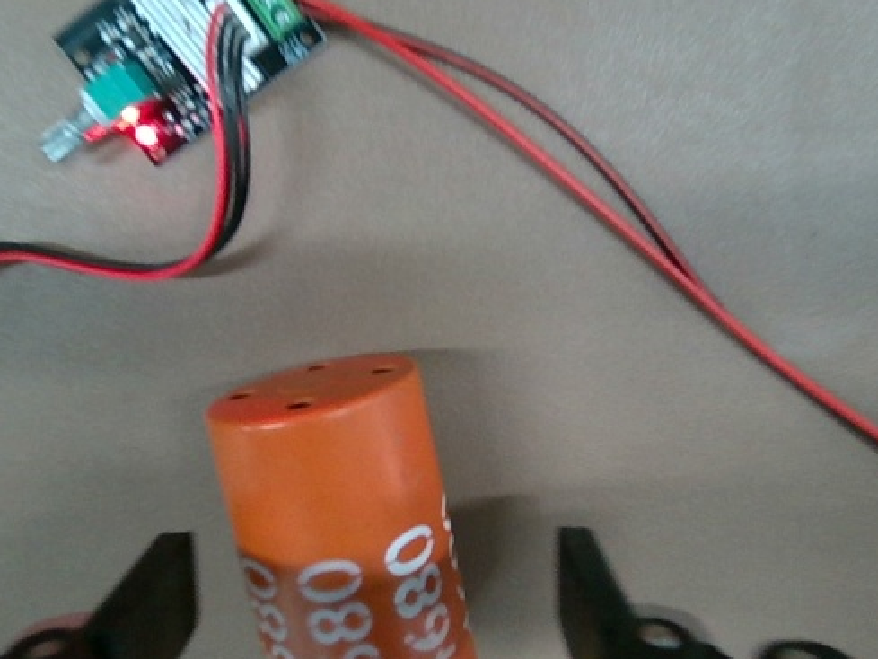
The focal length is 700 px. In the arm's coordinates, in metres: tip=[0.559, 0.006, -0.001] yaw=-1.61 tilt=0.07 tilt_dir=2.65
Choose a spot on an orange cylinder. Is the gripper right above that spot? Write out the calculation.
Orange cylinder: at (356, 543)
Going straight down, the gripper lands at: (378, 552)
Offset right in the image ~ -0.001 m
Offset up in the image ~ 0.019 m
Image right, in the arm's axes = (cos(yaw), sin(yaw)) = (cos(-1.61), sin(-1.61)) = (-0.039, -0.999)
Image up, in the arm's axes = (-sin(yaw), cos(yaw)) = (0.999, -0.039)
Move = offset right * image right + offset up * image up = -0.001 * (-0.039, -0.999) + 0.019 * (0.999, -0.039) = (0.019, 0.000) m
New position = tip + move = (0.559, 0.006) + (0.019, 0.000) = (0.578, 0.006) m
Length of the move = sqrt(0.019**2 + 0.000**2) = 0.019 m
Lined up (within 0.02 m)? 0.019 < 0.02, so yes
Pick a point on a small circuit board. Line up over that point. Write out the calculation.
Small circuit board: at (193, 31)
Going straight down, the gripper lands at: (378, 552)
Offset right in the image ~ -0.035 m
Offset up in the image ~ 0.120 m
Image right, in the arm's axes = (cos(yaw), sin(yaw)) = (cos(-1.61), sin(-1.61)) = (-0.039, -0.999)
Image up, in the arm's axes = (-sin(yaw), cos(yaw)) = (0.999, -0.039)
Move = offset right * image right + offset up * image up = -0.035 * (-0.039, -0.999) + 0.120 * (0.999, -0.039) = (0.121, 0.030) m
New position = tip + move = (0.559, 0.006) + (0.121, 0.030) = (0.680, 0.036) m
Length of the move = sqrt(0.121**2 + 0.030**2) = 0.125 m
Lined up before the move (within 0.02 m)? 0.125 >= 0.02, so no
